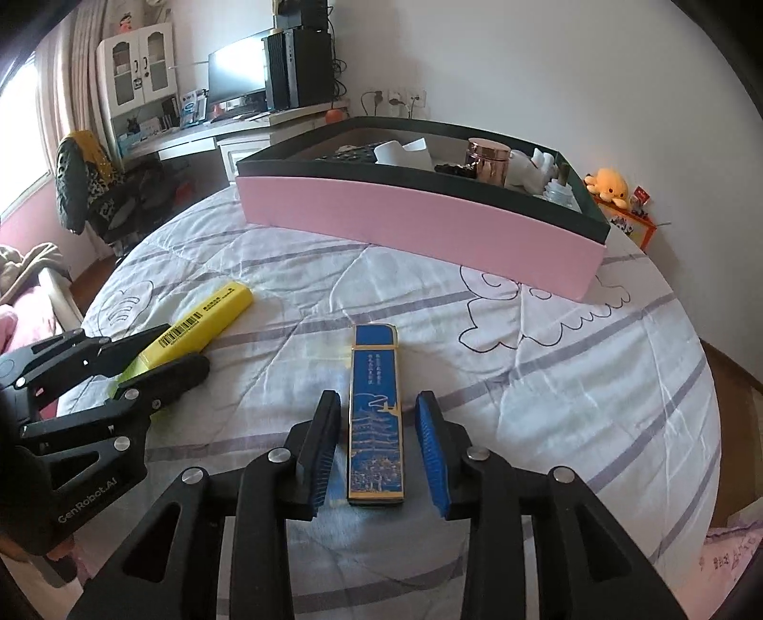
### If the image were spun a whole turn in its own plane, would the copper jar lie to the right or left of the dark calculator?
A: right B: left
A

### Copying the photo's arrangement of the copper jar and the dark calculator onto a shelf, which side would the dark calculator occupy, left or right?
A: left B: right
A

